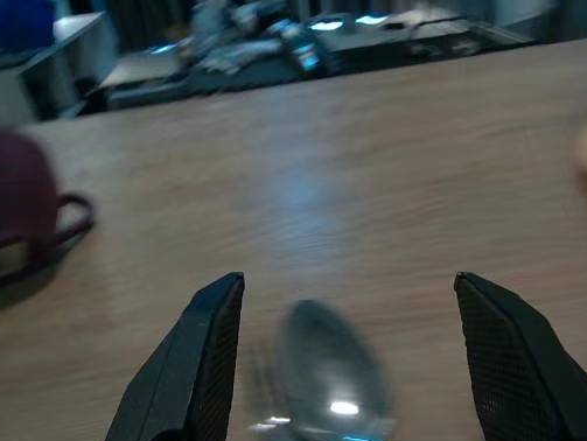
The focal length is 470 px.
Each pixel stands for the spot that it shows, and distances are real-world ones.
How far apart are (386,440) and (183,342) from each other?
84 mm

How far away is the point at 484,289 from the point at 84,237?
0.227m

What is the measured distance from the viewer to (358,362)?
0.156m

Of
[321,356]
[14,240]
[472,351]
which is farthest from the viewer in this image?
[14,240]

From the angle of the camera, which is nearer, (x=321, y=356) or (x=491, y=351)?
(x=491, y=351)

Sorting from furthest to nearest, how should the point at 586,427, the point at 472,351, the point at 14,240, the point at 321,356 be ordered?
the point at 14,240 > the point at 321,356 > the point at 472,351 > the point at 586,427

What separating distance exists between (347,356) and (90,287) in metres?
0.131

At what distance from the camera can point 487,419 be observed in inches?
3.54

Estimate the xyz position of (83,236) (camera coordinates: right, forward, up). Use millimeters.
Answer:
(-116, 264, -9)

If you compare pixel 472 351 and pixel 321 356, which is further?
pixel 321 356

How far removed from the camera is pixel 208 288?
95 millimetres

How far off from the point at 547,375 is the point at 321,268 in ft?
0.464

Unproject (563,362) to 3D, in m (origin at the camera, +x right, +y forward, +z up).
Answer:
(0.042, 0.074, -0.022)

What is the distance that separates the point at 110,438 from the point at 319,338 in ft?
0.346

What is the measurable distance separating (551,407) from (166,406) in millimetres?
55

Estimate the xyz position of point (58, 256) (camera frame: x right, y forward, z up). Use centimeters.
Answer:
(-12.2, 24.9, -1.9)

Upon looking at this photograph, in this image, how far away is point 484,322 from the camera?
0.298ft

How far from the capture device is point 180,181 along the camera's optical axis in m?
0.309

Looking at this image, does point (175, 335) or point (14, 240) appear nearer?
point (175, 335)

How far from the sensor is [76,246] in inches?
10.11

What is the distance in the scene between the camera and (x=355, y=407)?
14.3 cm

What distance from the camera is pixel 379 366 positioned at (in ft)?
0.506

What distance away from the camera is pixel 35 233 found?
0.249m
